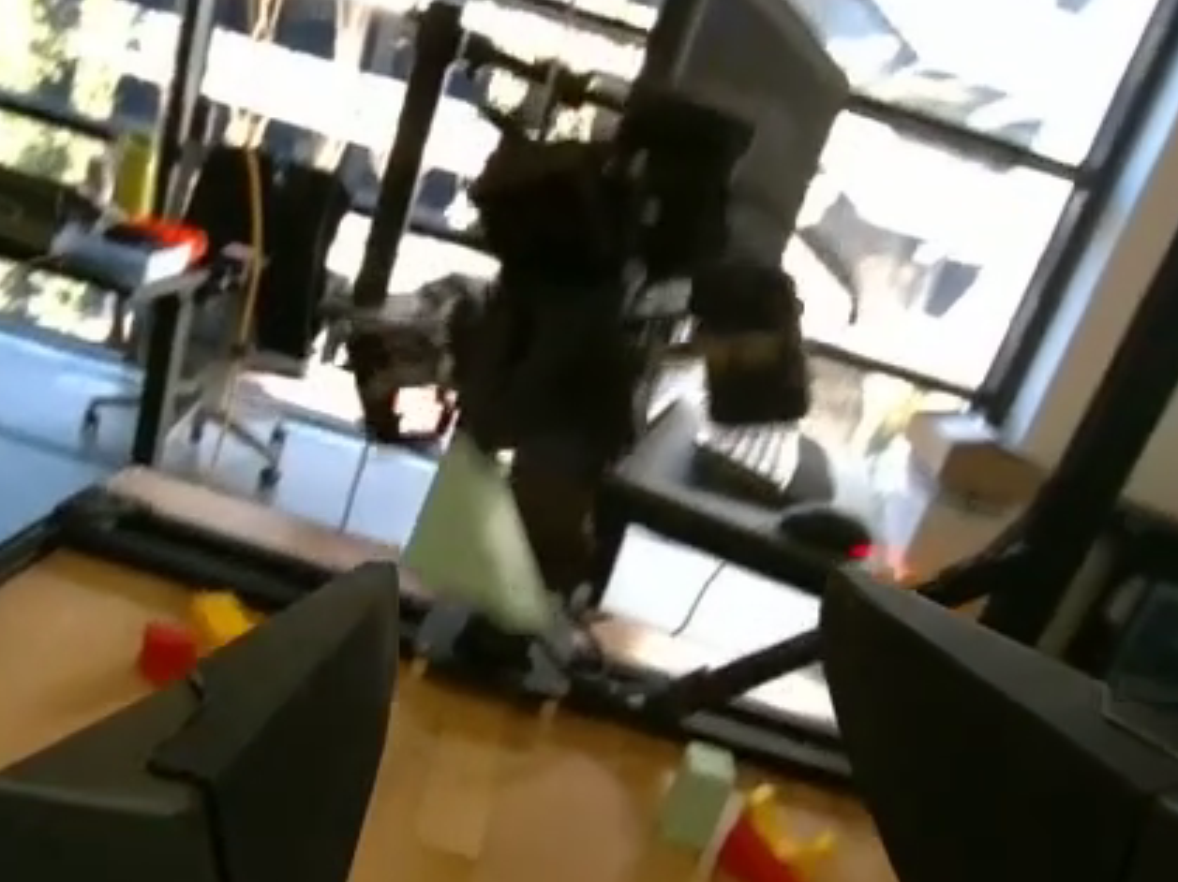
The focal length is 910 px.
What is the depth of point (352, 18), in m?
3.245
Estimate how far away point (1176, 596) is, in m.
3.276
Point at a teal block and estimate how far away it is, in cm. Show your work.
Location: (701, 790)
Edges: (676, 844), (721, 747)
Span in the image = sqrt((721 - 676)^2 + (844 - 747)^2) = 107 px
Real span ≈ 7.4 cm
Distance from the camera = focal length * real span / span in the image = 910 * 7.4 / 107 = 62.9 cm
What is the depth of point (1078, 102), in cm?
325.3
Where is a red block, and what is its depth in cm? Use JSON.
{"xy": [170, 650], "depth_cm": 62.9}
